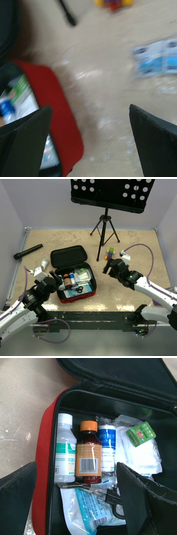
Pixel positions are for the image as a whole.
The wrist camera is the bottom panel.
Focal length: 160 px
the orange cap at (88, 426) distance from fingertips: 12.3cm
forward fingertip travel left to the blue-labelled bottle at (106, 447): 9.3cm
axial distance tip to the green box at (140, 433): 12.6cm
side offset from the fingertips to the white bottle at (65, 450): 1.9cm left
the pale blue packet at (88, 508) left-right offset from the jaws: 1.4cm right
the green box at (140, 433) lateral offset from the jaws: 11.2cm right
